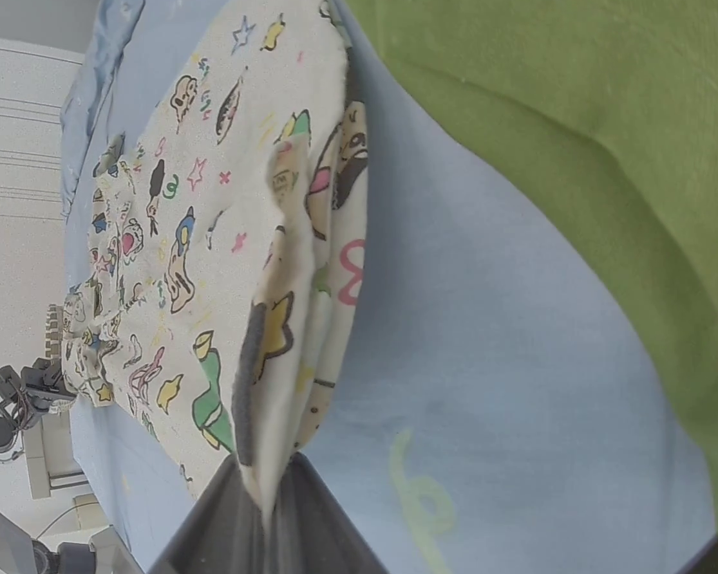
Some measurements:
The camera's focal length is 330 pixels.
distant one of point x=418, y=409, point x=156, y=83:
point x=156, y=83
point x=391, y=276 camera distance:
11.4 cm
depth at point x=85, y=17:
80.1 cm
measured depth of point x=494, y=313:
9.4 cm
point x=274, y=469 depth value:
6.7 cm
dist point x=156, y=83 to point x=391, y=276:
35.4 cm
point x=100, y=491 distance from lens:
48.4 cm
